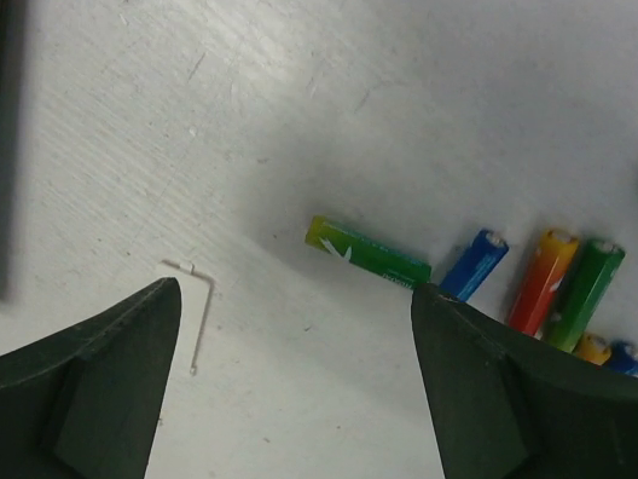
Pixel (173, 255) sits 189 mm from the camera.
The depth of pixel (272, 174) is 160 mm.
From where the picture was taken, pixel (10, 167) is about 184 mm away.
